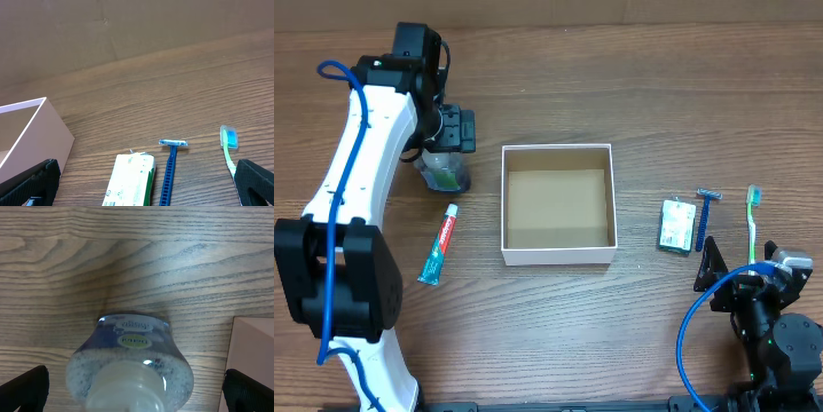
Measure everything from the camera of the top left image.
If the gripper were to line up with the green toothbrush at x=227, y=145, would it shift left or right?

right

you're the gripper. is the blue razor at x=170, y=166 less than 100 mm from your fingertips?

No.

What is the distance between the camera and the green toothbrush at x=227, y=145? Measure in millimeters. Leave out the unit.

267

